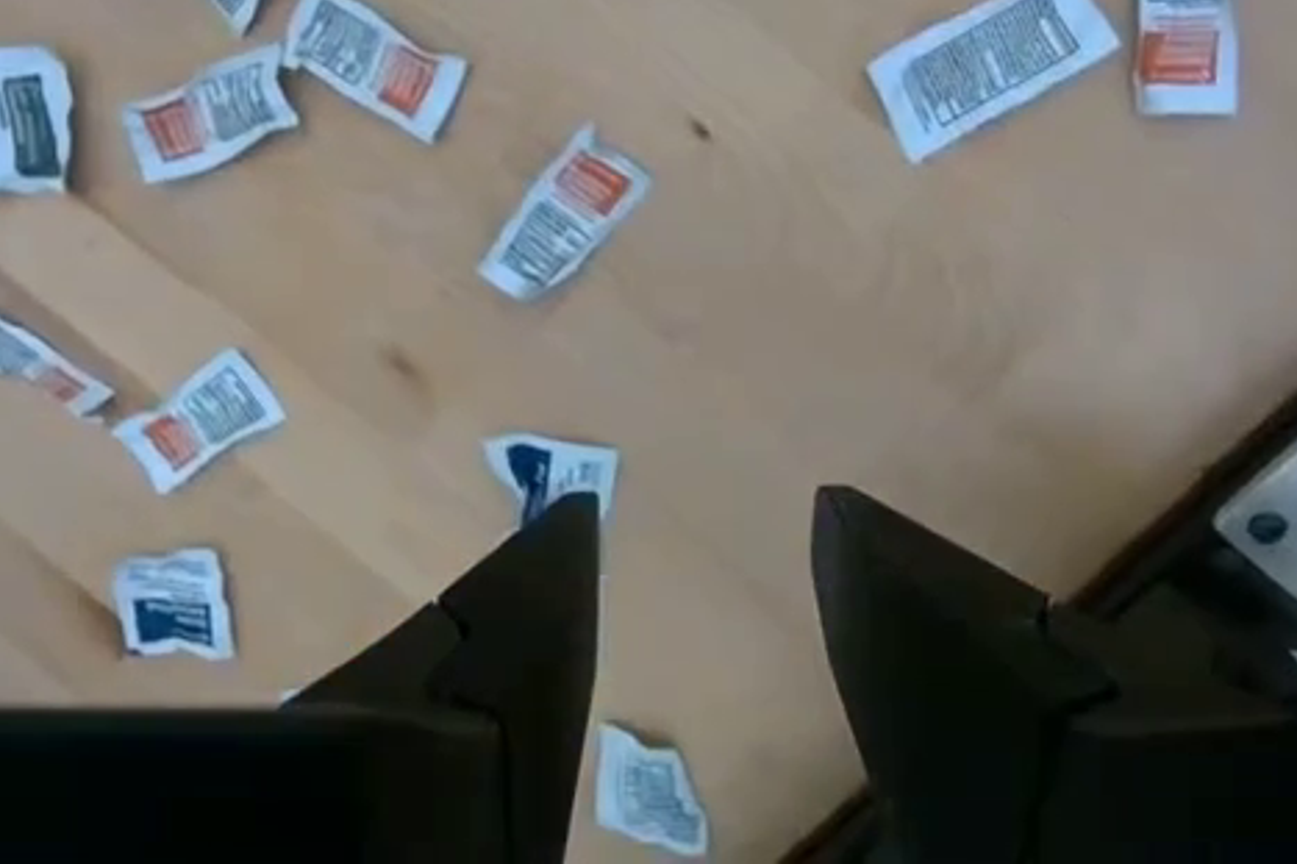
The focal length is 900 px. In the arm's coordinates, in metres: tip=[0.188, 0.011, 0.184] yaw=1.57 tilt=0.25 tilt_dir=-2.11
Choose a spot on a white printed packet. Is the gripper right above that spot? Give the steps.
White printed packet: pixel (984, 59)
Spot straight below the gripper: (774, 296)
Offset right in the image: about 0.058 m
Offset up in the image: about 0.071 m
Image right, in the arm's axes = (cos(yaw), sin(yaw)) = (cos(1.57), sin(1.57)) = (0.001, 1.000)
Image up, in the arm's axes = (-sin(yaw), cos(yaw)) = (-1.000, 0.001)
Move = offset right * image right + offset up * image up = 0.058 * (0.001, 1.000) + 0.071 * (-1.000, 0.001) = (-0.071, 0.058) m
New position = tip + move = (0.188, 0.011) + (-0.071, 0.058) = (0.117, 0.069) m
Distance to move = sqrt((-0.071)^2 + 0.058^2) = 0.092 m
Lined up (within 0.02 m)? 0.092 >= 0.02, so no
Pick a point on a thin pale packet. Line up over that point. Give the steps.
Thin pale packet: pixel (195, 126)
Spot straight below the gripper: (774, 296)
Offset right in the image: about -0.199 m
Offset up in the image: about 0.055 m
Image right, in the arm's axes = (cos(yaw), sin(yaw)) = (cos(1.57), sin(1.57)) = (0.001, 1.000)
Image up, in the arm's axes = (-sin(yaw), cos(yaw)) = (-1.000, 0.001)
Move = offset right * image right + offset up * image up = -0.199 * (0.001, 1.000) + 0.055 * (-1.000, 0.001) = (-0.055, -0.199) m
New position = tip + move = (0.188, 0.011) + (-0.055, -0.199) = (0.133, -0.188) m
Distance to move = sqrt((-0.055)^2 + (-0.199)^2) = 0.206 m
Already lined up (within 0.02 m)? 0.206 >= 0.02, so no
